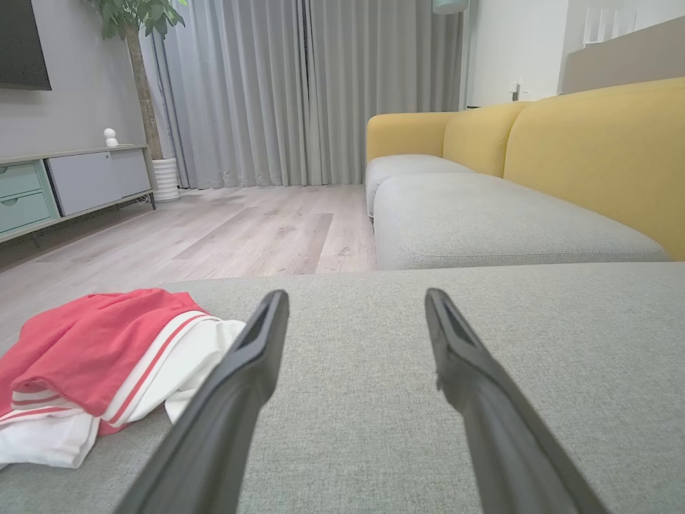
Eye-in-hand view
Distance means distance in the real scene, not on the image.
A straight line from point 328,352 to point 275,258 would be 4.6 feet long.
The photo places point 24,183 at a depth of 5.7 feet.
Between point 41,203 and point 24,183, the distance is 0.4 feet.
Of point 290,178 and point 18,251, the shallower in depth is point 18,251.
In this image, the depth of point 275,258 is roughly 5.4 feet.
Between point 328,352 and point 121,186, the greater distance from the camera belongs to point 121,186.
